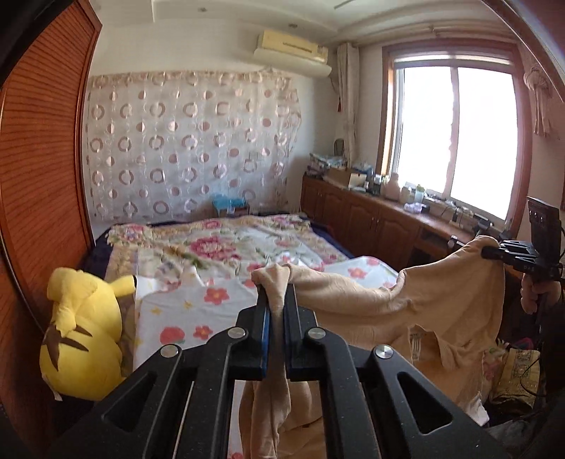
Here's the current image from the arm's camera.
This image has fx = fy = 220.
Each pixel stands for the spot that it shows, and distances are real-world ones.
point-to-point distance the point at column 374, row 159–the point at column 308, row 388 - 2.23 metres
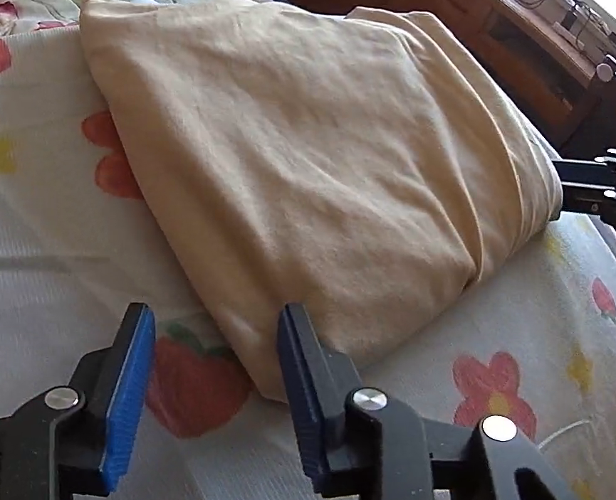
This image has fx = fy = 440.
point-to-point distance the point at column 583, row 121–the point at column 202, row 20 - 0.71 metres
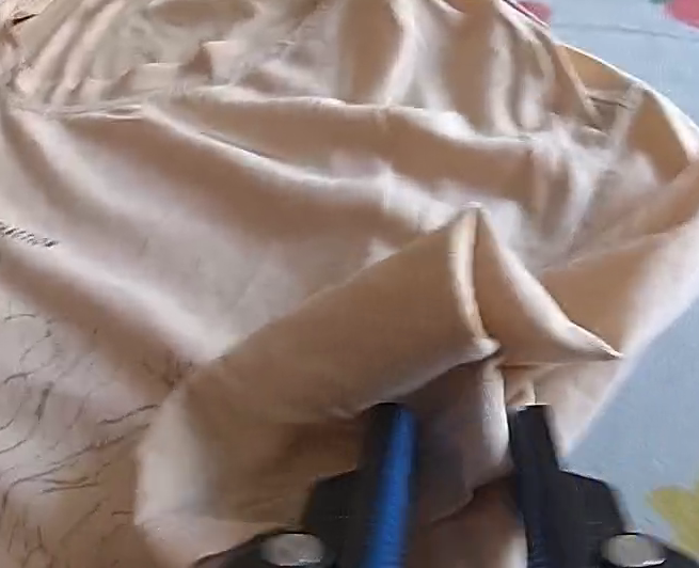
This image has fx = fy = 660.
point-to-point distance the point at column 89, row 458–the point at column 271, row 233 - 0.07 metres
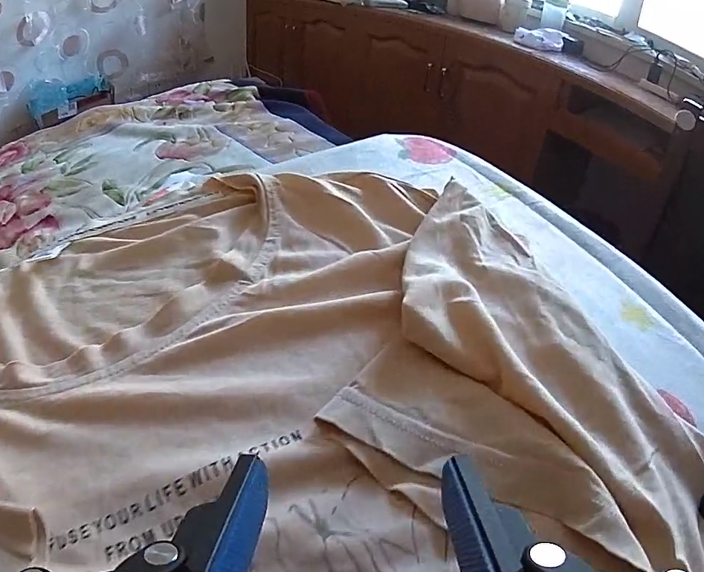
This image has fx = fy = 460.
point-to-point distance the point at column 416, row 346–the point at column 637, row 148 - 1.05 metres
